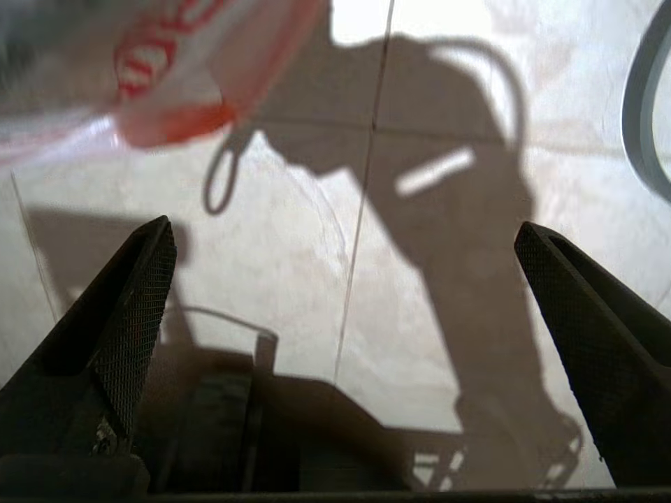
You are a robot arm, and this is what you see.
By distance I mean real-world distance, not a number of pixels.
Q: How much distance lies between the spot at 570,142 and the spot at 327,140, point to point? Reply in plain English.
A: approx 0.189 m
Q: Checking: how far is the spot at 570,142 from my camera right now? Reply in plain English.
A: It's roughly 0.363 m from the lens.
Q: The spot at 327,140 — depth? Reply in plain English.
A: Depth: 0.363 m.
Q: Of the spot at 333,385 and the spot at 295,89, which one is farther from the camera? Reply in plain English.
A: I'd go with the spot at 333,385.
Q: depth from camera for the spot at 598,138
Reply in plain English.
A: 0.361 m or so.
